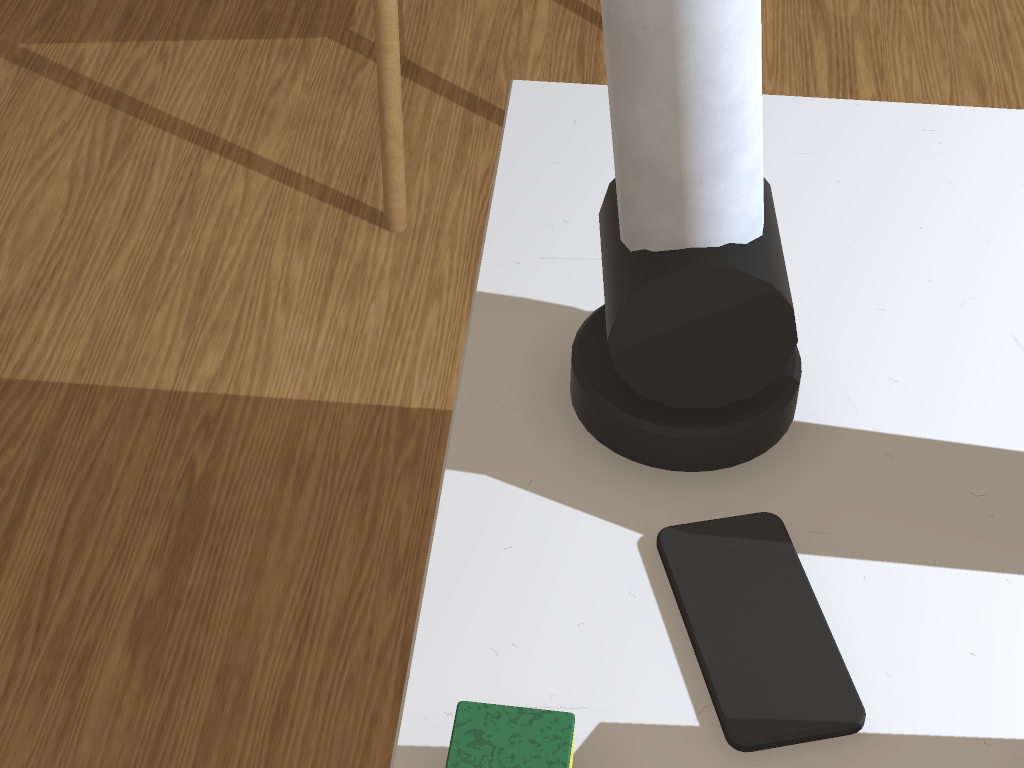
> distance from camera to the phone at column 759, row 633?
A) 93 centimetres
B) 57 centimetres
A) 93 centimetres
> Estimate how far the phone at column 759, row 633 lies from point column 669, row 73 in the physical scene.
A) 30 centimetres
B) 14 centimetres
A) 30 centimetres
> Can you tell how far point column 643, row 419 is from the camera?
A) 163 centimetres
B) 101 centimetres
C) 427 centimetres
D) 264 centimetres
B) 101 centimetres
